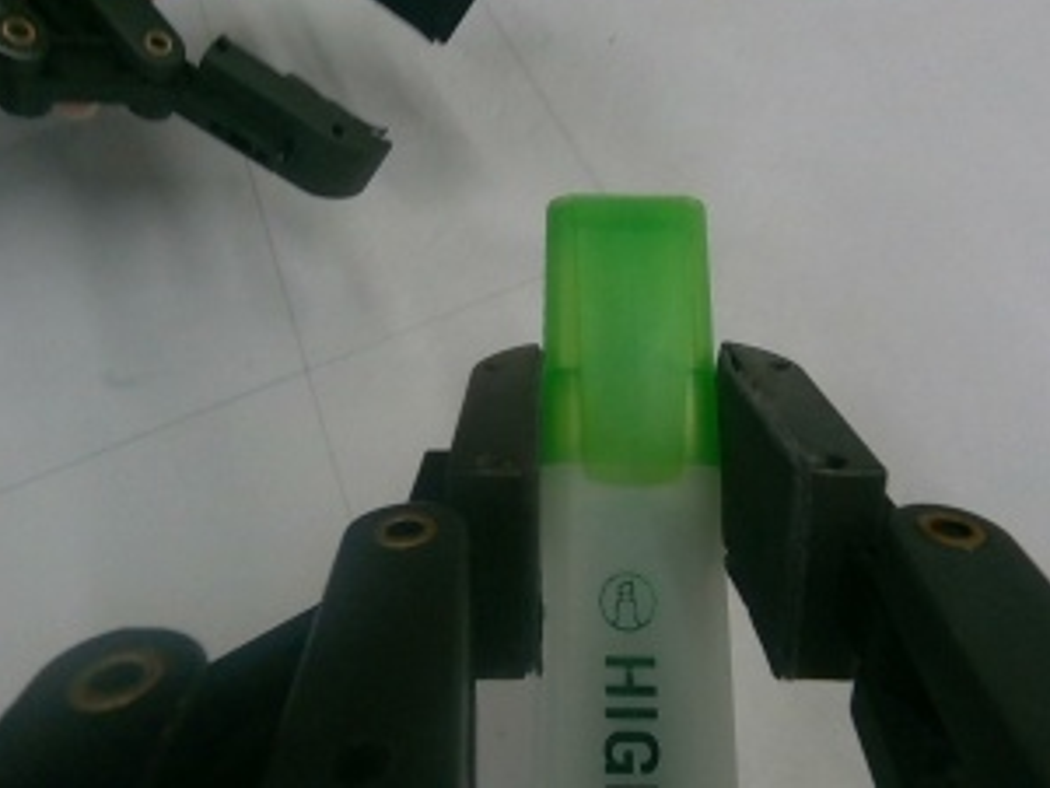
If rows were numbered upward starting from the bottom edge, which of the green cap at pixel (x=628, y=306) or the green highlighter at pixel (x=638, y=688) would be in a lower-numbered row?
The green highlighter
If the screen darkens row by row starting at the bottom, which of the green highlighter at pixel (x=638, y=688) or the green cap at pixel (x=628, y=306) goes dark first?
The green highlighter
